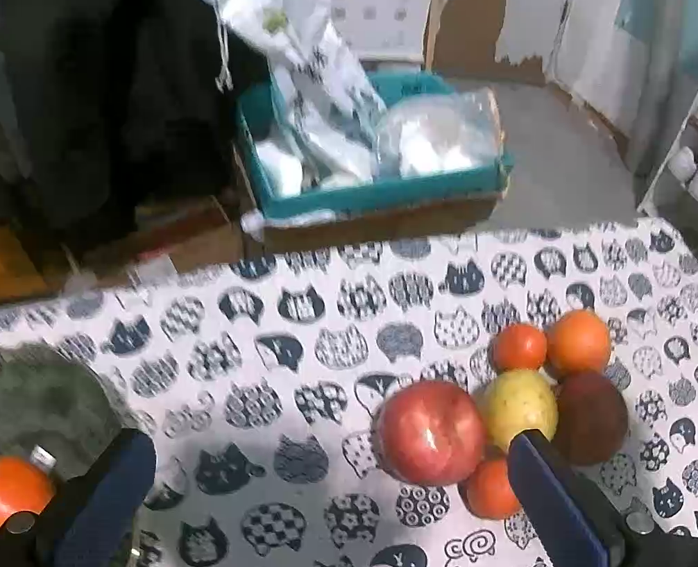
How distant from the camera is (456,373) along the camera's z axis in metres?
0.34

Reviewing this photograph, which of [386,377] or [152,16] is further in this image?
[152,16]

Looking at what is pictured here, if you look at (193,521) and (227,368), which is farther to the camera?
(227,368)

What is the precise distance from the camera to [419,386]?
0.860 feet

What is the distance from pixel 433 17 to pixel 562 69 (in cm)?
131.9

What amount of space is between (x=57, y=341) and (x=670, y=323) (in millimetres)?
625

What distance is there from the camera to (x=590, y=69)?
143.3 centimetres

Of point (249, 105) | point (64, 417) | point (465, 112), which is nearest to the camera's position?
point (64, 417)

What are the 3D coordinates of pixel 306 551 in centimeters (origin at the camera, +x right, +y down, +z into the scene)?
(-2.5, 16.4, 22.3)

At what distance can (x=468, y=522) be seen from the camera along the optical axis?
10.25 inches

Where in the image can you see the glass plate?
[6,395]

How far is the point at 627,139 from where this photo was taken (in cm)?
135.1

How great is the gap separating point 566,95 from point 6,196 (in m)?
1.97

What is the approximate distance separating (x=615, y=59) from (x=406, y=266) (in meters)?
1.66

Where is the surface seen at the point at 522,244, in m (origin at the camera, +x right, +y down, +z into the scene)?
(0.176, -0.041, 0.408)

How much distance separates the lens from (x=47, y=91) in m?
0.35

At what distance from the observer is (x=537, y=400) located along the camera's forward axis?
0.842 ft

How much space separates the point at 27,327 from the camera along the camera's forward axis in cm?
30.7
